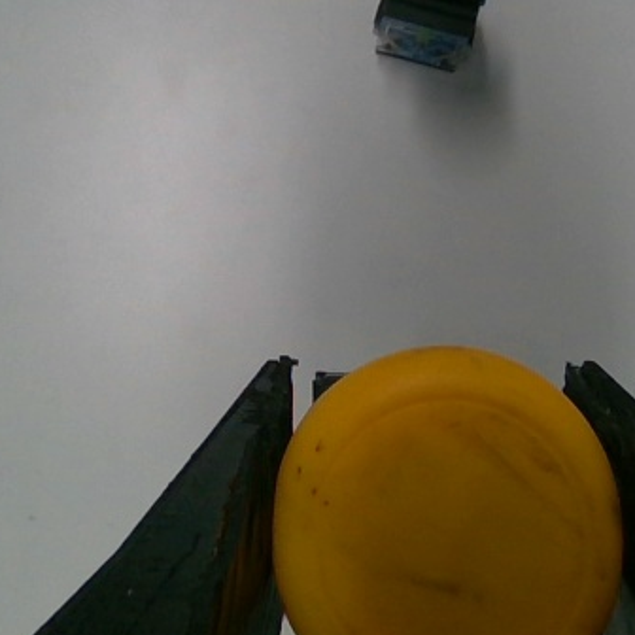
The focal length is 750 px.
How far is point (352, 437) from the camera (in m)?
0.077
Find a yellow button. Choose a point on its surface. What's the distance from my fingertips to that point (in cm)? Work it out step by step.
Where the fingertips would meet: at (409, 388), depth ≈ 10.0 cm
Yellow button: at (448, 530), depth ≈ 7.4 cm
Forward = object depth − fingertip depth = 7.4 − 10.0 = -2.6 cm
Right of the fingertips ≈ 0.2 cm
Down from the fingertips ≈ 0.8 cm
Straight-line distance = √(forward² + right² + down²) = √((-2.6)² + 0.2² + 0.8²) = 2.7 cm
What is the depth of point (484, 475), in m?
0.075
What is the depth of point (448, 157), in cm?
26.8
